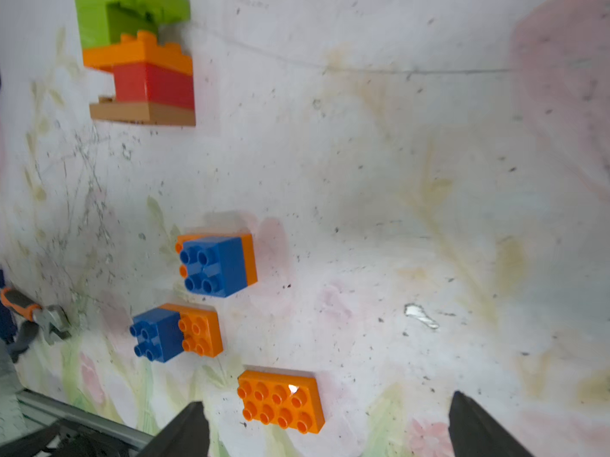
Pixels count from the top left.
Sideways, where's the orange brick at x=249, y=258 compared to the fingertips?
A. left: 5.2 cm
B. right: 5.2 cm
A. left: 5.2 cm
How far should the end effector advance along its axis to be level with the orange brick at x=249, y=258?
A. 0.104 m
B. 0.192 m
A. 0.104 m
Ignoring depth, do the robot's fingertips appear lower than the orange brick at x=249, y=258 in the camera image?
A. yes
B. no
A. yes
